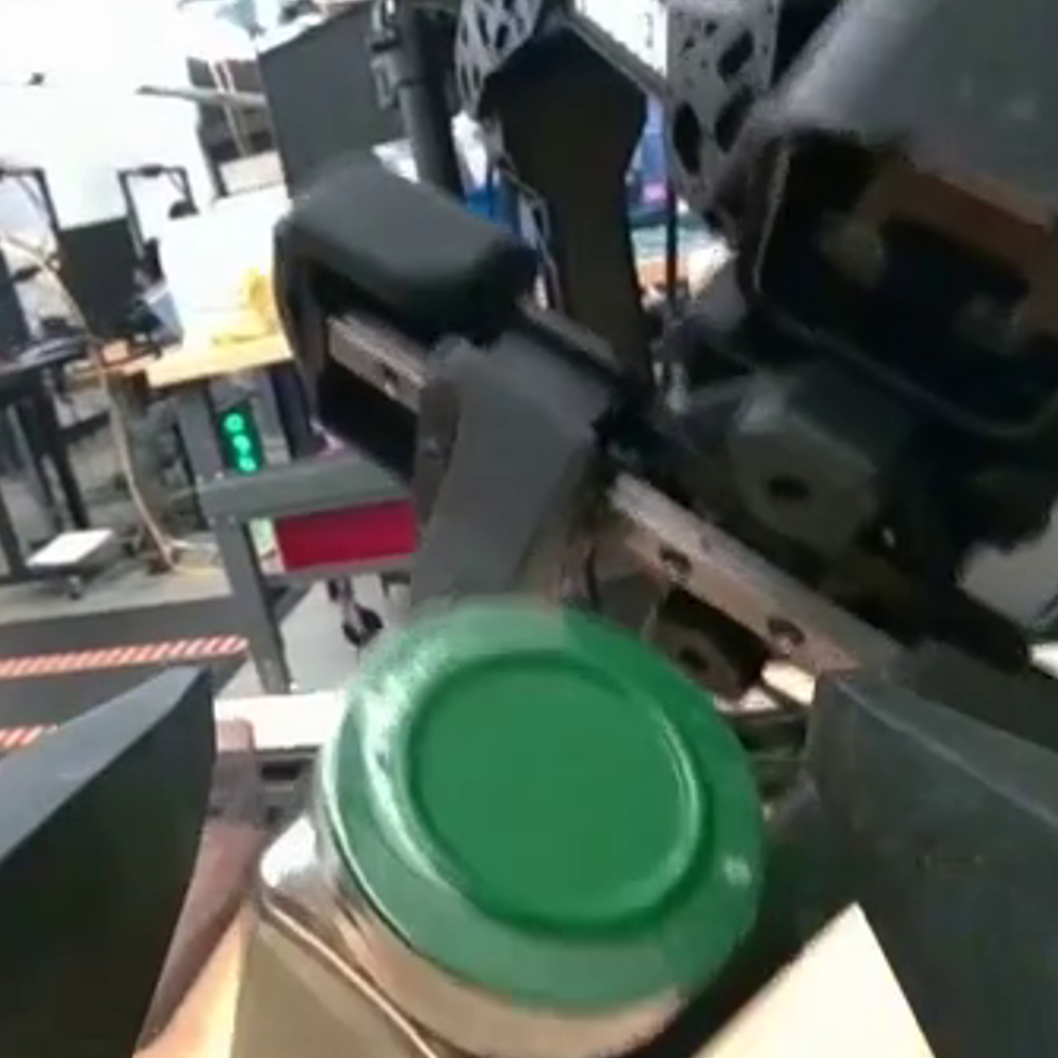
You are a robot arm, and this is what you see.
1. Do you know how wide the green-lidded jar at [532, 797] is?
0.042 m.
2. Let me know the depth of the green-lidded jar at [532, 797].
0.099 m.
